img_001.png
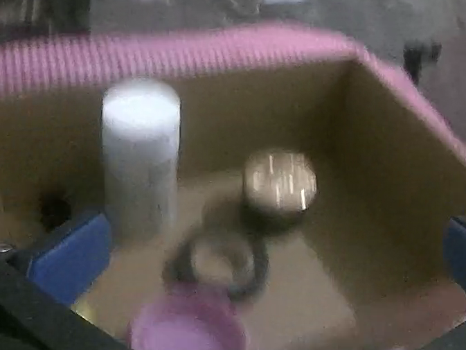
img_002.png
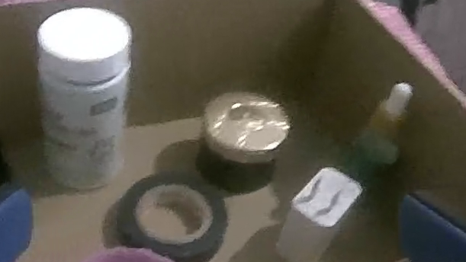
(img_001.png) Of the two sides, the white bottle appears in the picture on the left.
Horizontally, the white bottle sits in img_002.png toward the left.
